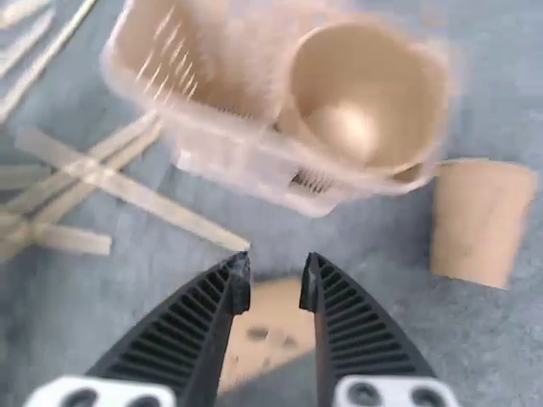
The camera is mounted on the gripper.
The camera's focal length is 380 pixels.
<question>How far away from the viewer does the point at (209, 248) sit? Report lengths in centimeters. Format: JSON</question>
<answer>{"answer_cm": 30.4}</answer>
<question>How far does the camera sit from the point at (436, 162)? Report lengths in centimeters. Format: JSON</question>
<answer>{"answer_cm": 33.5}</answer>
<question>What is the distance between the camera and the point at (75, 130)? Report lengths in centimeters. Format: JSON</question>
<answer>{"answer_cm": 30.9}</answer>
